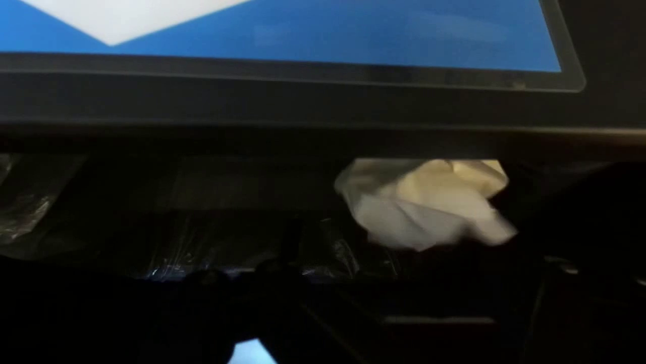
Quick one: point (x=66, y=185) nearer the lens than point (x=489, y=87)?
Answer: No
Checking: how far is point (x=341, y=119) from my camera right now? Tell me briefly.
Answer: Estimated at 107 mm.
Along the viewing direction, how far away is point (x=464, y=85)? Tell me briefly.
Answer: 113 mm.
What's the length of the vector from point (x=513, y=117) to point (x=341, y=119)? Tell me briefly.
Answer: Straight line: 51 mm.
